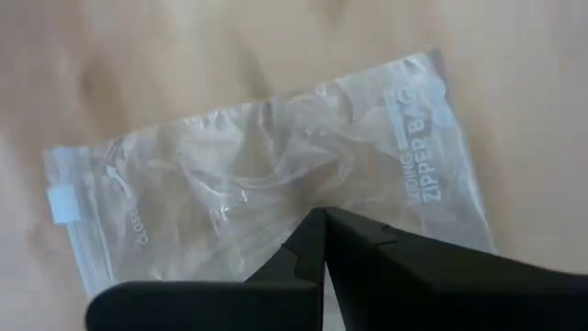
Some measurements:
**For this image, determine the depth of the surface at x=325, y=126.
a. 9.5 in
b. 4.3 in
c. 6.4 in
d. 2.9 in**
b

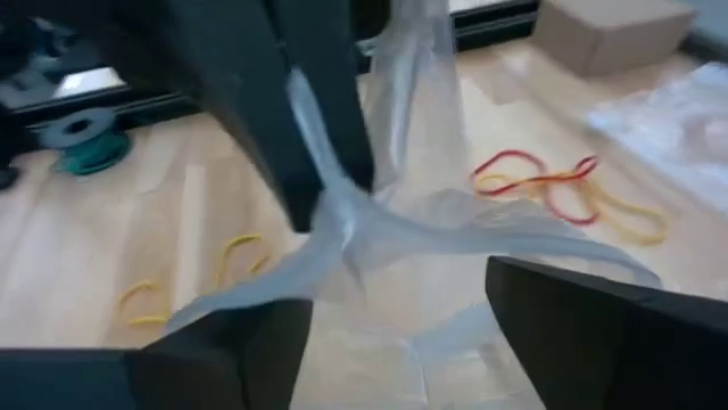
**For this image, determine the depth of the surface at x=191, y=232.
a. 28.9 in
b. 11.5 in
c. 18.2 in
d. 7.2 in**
b

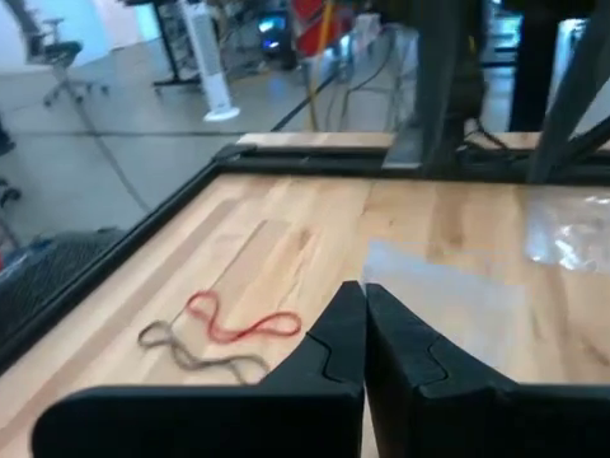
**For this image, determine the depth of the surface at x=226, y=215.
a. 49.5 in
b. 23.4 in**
b

